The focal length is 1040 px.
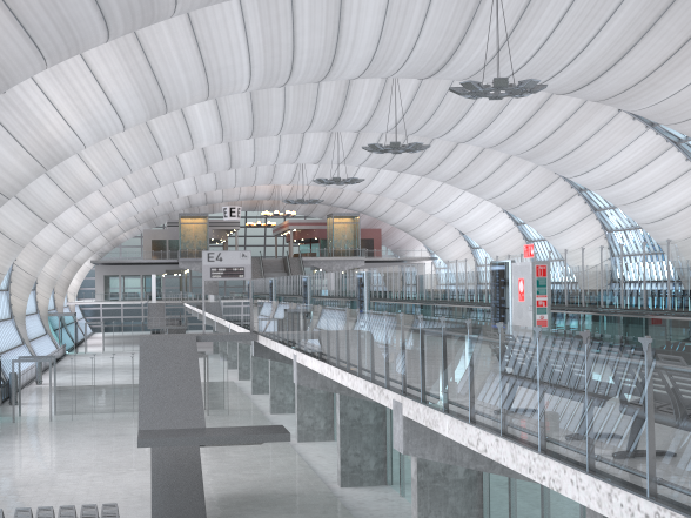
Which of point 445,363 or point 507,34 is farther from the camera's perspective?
point 507,34

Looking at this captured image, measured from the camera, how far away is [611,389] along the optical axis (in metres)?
7.31

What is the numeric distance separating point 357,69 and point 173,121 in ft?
54.2

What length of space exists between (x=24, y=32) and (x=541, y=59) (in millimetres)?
28306

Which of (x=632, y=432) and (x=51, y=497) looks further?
(x=51, y=497)

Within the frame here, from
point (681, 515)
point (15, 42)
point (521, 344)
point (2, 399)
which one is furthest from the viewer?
point (2, 399)

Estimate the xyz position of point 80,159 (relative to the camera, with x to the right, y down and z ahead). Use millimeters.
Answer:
(-15699, -5911, 61827)

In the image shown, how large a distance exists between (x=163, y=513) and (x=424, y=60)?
28759 mm

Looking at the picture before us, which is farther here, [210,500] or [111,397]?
[111,397]

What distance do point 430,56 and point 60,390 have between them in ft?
78.8

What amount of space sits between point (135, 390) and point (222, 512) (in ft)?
75.4

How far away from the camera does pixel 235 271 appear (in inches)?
1302

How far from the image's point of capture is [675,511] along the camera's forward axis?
21.1 feet

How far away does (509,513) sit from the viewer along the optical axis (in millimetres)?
22168

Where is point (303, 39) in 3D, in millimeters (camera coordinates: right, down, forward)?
(-1821, -9588, 45657)

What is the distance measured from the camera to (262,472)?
35.8m

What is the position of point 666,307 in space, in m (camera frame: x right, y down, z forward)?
(5.96, 0.90, 19.33)

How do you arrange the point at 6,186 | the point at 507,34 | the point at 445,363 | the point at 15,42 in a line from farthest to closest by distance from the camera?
1. the point at 6,186
2. the point at 507,34
3. the point at 15,42
4. the point at 445,363

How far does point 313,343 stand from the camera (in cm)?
2083

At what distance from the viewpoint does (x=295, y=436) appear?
45.2m

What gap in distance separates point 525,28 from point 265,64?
466 inches

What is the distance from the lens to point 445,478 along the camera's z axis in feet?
78.4

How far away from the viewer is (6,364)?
50393 millimetres
